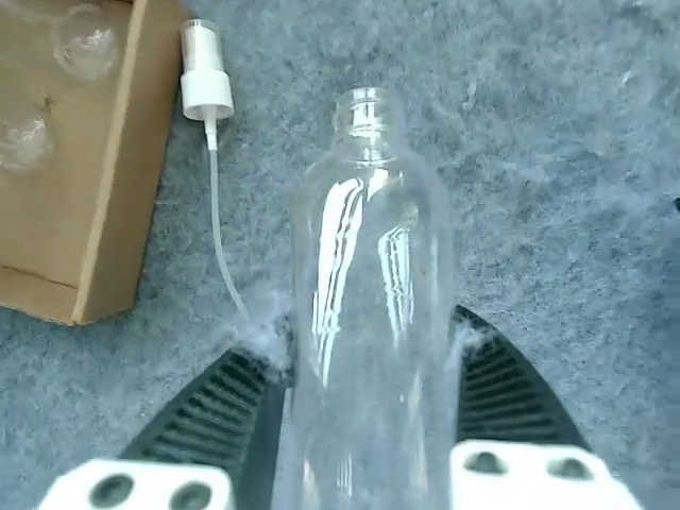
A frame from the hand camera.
[request] is the cardboard box at 112,181 closer than 51 cm to the camera
Answer yes or no.
[reply] Yes.
[request] Of the spot at 6,35 and the carpet at 585,160, is the latter farther from the camera? Answer yes or no.
[reply] No.
[request] Depth to the spot at 283,17, please. Answer in centimeters. A rough figure will do.
[reply] 23
[request] How far away from the viewer does the spot at 168,167 sit (centimeters)? A rough figure will do.
[reply] 25
[request] distance the carpet at 585,160 and the cardboard box at 112,181
Answer in centimeters. A rough figure will do.
[reply] 21
[request] The spot at 114,139 closer than the spot at 86,364? Answer yes or no.
[reply] Yes.
